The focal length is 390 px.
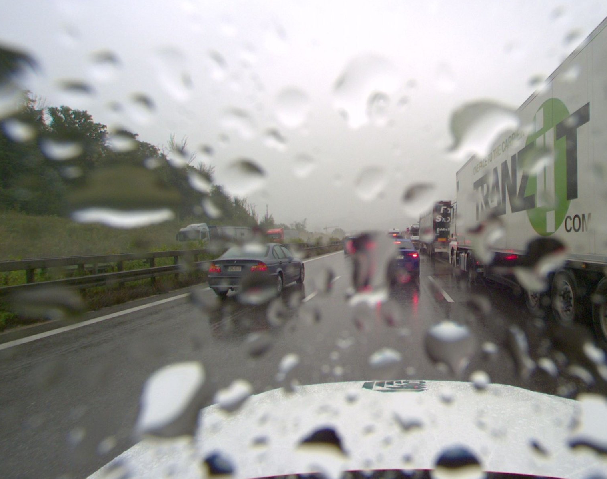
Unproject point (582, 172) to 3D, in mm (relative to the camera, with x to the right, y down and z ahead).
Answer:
(3591, -856, 4317)

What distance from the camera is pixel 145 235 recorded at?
60147 mm

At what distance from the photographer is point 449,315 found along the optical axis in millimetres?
24679

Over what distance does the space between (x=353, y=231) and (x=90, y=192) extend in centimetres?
6068

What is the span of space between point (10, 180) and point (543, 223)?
7970cm

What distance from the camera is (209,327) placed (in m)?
10.2

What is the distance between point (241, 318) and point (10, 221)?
46.0 metres

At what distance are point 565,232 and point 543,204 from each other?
2.97 ft

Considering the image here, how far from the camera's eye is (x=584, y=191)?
14.0 feet

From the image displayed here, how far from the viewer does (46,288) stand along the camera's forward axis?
9420 millimetres

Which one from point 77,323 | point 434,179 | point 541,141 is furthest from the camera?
point 434,179

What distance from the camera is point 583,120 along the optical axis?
4.38 meters

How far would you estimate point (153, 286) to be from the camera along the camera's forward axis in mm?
13425

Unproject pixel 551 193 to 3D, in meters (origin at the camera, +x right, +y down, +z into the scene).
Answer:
(3.85, -0.71, 5.32)

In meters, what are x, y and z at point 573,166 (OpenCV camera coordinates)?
(3.67, -0.99, 4.60)

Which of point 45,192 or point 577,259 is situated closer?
point 577,259

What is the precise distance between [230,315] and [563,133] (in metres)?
8.14

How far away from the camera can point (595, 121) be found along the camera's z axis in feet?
13.1

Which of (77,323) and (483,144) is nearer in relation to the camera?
(77,323)

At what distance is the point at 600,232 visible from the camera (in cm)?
387

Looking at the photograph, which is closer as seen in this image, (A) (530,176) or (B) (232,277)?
(A) (530,176)

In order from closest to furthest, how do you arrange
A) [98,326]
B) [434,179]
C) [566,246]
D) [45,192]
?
1. [566,246]
2. [98,326]
3. [434,179]
4. [45,192]

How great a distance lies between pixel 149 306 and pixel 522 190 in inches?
340
